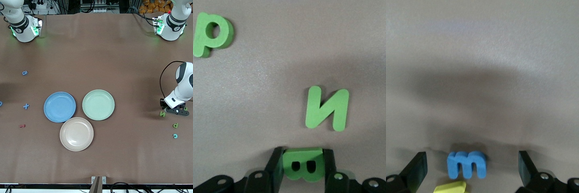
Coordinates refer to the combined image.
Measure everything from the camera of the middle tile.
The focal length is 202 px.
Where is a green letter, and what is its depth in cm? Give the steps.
Pixel: (302, 164)
Endpoints: (303, 148), (303, 178)
Apparent size = 178 − 148 = 30 px
Real size ≈ 2.3 cm
Depth = focal length × real size / apparent size = 202 × 2.3 / 30 = 15.5 cm
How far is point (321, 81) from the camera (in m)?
0.154
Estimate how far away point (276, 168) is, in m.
0.135
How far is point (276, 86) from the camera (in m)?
0.154
